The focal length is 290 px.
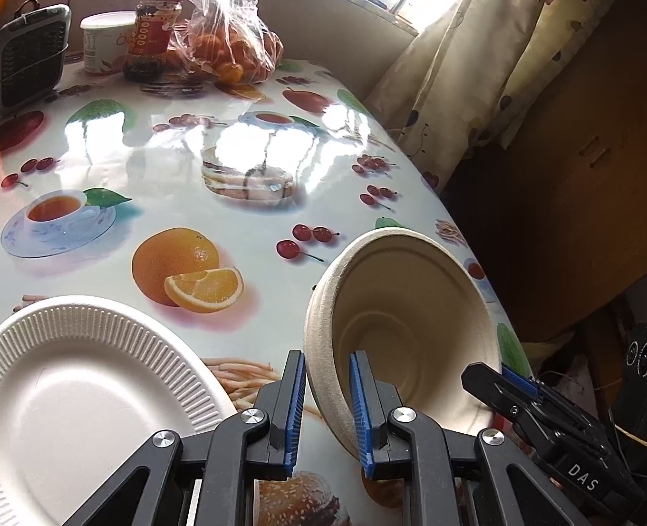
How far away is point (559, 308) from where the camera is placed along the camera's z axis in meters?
0.71

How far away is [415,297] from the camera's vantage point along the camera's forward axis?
178mm

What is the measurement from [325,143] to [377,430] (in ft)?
1.19

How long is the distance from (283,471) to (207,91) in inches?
16.74

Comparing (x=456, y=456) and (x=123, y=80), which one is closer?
(x=456, y=456)

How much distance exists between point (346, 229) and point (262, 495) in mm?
237

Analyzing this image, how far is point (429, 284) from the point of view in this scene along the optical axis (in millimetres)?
175

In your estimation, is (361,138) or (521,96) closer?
(361,138)

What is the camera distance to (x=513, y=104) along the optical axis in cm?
70.4

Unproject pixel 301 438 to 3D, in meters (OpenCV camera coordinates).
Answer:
(-0.014, 0.108, 0.158)

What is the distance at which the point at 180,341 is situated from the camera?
0.14m

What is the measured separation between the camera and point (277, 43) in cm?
40.7

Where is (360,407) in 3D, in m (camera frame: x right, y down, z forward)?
(0.012, 0.044, 0.082)

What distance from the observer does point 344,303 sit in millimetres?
154

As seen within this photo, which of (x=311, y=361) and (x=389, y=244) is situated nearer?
(x=311, y=361)

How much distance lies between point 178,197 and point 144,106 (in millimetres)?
167

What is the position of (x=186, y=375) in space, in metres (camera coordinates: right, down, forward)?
(-0.068, 0.055, 0.126)

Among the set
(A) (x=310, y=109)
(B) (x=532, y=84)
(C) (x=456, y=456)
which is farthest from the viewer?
(B) (x=532, y=84)

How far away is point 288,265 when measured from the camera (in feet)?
0.75

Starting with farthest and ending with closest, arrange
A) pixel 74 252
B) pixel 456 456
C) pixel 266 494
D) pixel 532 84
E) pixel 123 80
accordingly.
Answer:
pixel 532 84 → pixel 123 80 → pixel 74 252 → pixel 266 494 → pixel 456 456

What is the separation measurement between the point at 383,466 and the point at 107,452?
14.6 centimetres

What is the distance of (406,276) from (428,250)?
2.0cm

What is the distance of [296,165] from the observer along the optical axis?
0.31m
